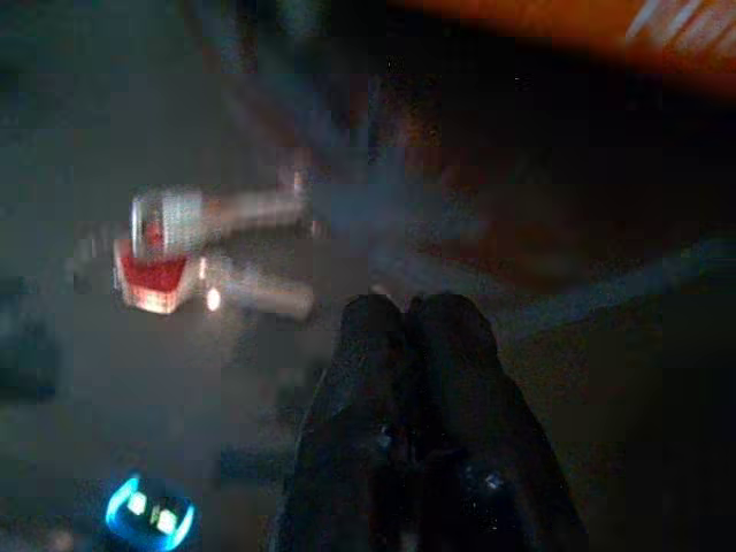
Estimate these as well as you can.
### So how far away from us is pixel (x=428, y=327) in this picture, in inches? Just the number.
3.2

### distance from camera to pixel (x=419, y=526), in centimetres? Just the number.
6.2

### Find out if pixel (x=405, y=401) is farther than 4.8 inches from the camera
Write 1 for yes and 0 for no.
0

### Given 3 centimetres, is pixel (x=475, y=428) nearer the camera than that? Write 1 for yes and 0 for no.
0

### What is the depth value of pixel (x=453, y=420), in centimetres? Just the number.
6.3

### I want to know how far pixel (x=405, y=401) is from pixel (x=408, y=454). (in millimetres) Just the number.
7

